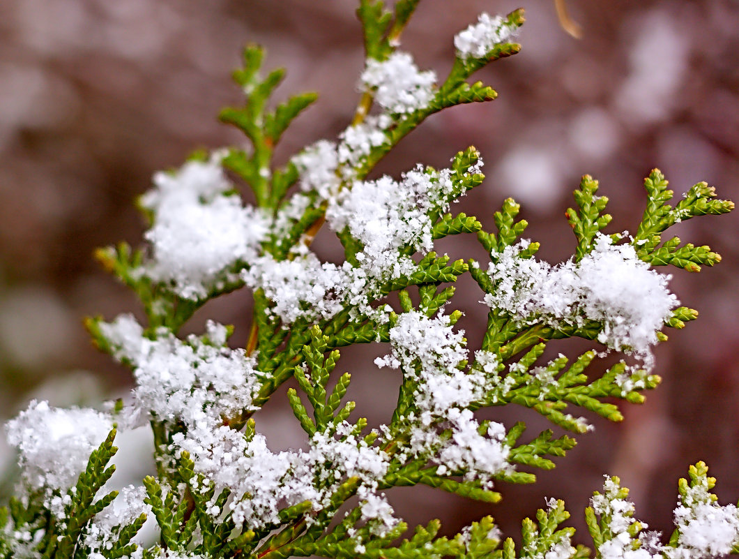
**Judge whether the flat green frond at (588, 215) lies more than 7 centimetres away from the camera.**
Yes.

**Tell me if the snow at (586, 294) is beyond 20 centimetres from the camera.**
No.

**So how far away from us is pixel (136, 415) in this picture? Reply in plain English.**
Close to 10.7 centimetres.

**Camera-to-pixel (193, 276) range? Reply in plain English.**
Maybe 11.3 centimetres.

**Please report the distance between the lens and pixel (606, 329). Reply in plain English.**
About 9.9 centimetres.

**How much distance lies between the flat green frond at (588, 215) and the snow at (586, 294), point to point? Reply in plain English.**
About 1.3 centimetres.

